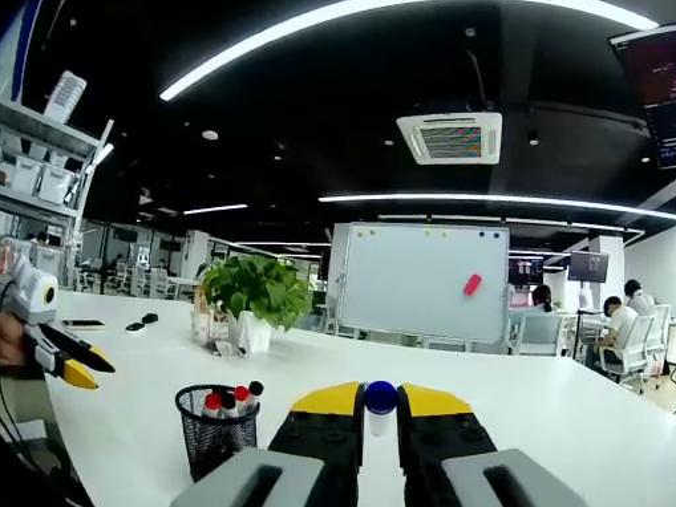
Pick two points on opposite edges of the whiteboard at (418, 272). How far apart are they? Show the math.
True span ~ 60.6 cm
Edge pixels: (416, 337), (421, 224)
Span in the image = sqrt((421 - 416)**2 + (337 - 224)**2) = 113 px
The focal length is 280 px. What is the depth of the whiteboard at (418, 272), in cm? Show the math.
Depth = focal length * true span / span in the image = 280 * 60.6 / 113 = 150.2 cm
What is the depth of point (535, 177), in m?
3.310
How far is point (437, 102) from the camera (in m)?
2.342
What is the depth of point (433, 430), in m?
0.072
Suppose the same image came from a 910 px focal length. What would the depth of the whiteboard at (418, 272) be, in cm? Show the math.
Depth = focal length * true span / span in the image = 910 * 60.6 / 113 = 488.0 cm
